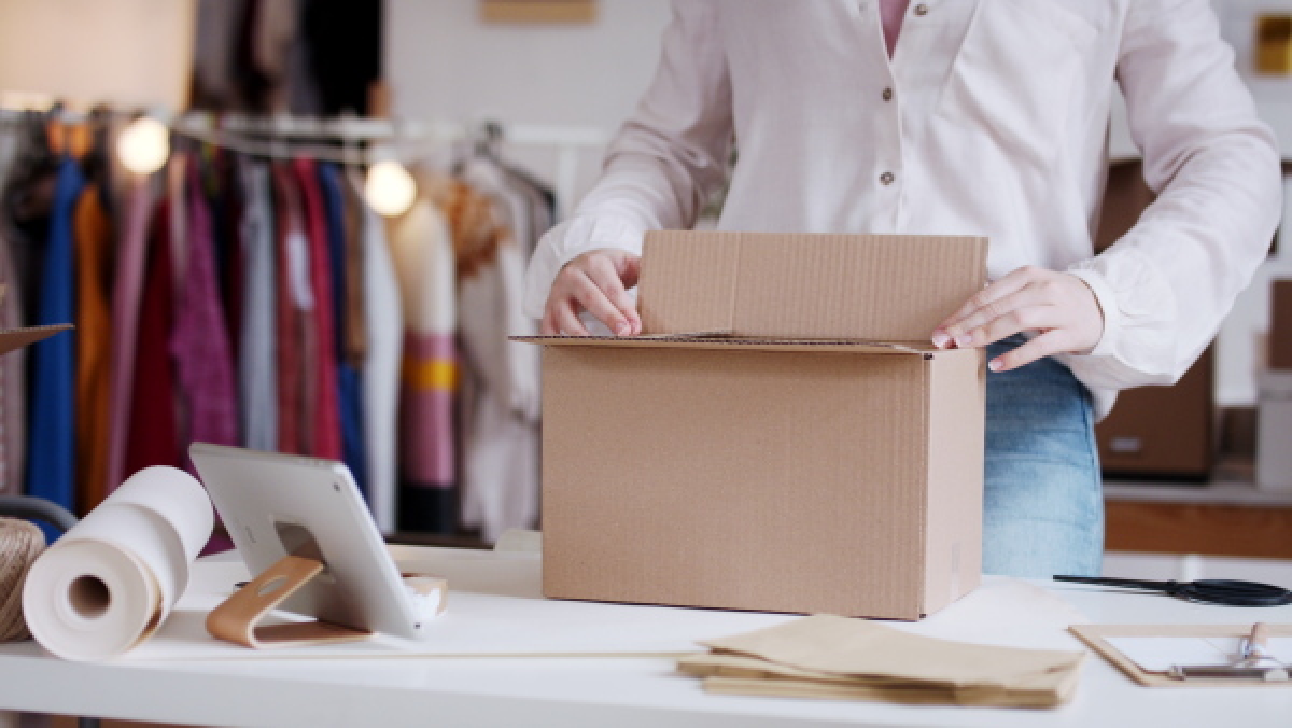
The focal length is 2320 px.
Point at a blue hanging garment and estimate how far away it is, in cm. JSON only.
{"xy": [57, 360], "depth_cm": 445.2}
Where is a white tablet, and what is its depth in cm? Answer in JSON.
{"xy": [309, 528], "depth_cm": 196.2}
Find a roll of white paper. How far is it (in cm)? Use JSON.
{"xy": [119, 567], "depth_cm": 189.6}
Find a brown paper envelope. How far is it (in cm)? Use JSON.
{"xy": [804, 675], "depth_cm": 179.4}
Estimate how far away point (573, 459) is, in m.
2.092
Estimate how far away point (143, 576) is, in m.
1.894
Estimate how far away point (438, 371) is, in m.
4.780
